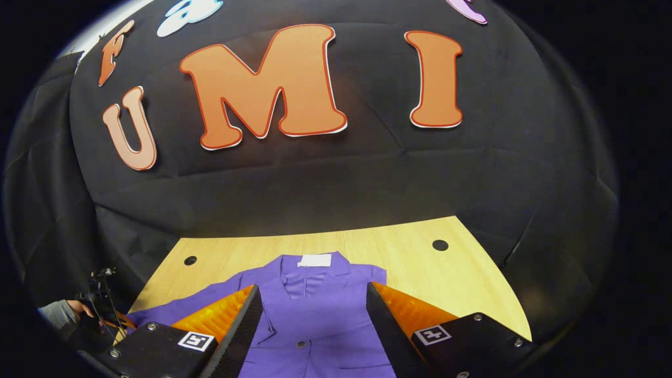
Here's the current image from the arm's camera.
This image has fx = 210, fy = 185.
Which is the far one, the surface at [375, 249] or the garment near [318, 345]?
surface at [375, 249]
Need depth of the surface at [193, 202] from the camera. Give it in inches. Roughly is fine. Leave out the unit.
22
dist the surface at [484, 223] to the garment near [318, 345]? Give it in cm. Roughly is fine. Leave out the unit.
81
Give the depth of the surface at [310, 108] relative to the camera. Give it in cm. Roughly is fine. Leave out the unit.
42
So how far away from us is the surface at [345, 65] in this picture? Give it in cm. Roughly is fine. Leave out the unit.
37
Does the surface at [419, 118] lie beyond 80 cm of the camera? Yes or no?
No.
